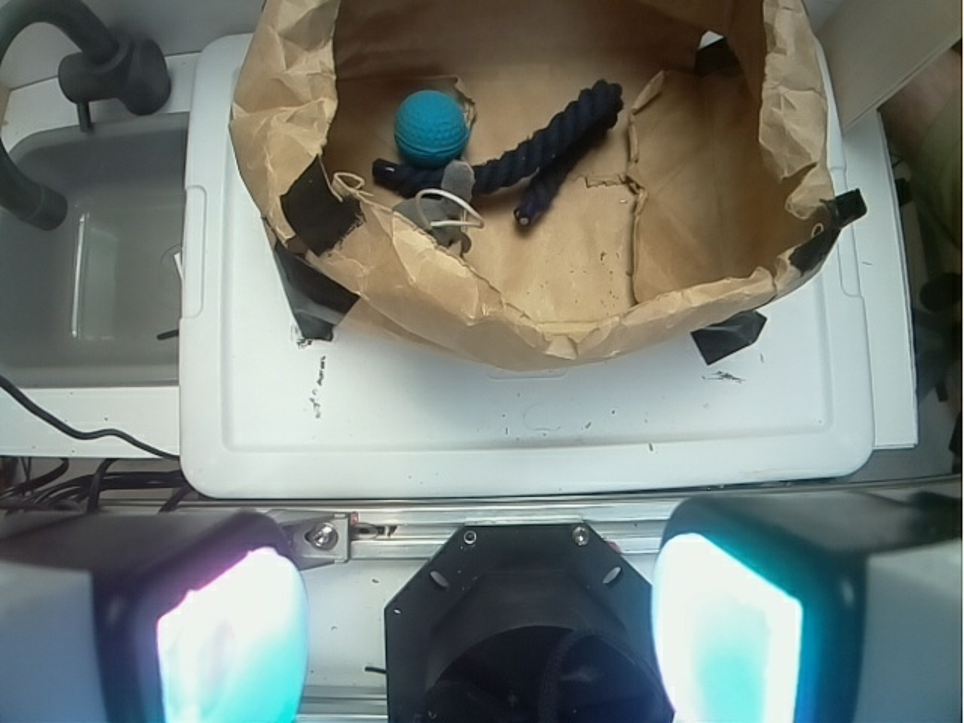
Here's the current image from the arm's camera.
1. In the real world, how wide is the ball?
4.1 cm
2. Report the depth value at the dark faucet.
28.5 cm
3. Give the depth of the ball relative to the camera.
26.6 cm
